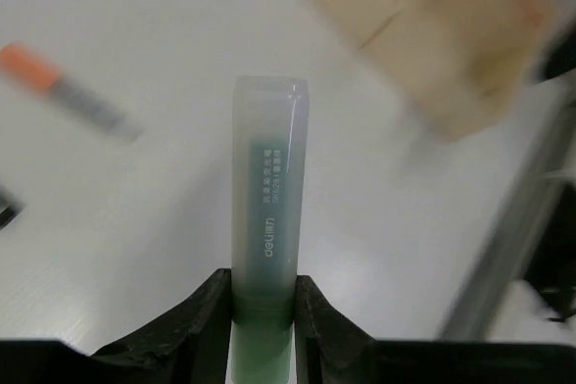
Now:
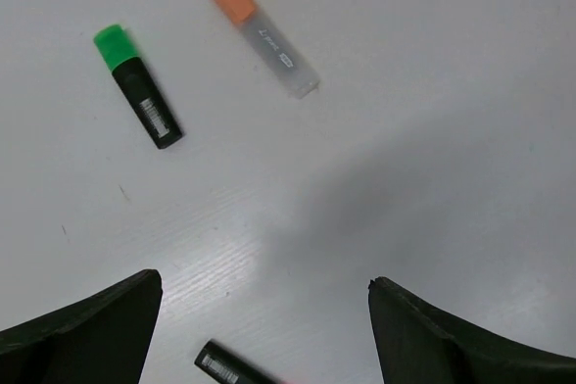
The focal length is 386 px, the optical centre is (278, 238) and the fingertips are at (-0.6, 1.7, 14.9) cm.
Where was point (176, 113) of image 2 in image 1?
[6, 188]
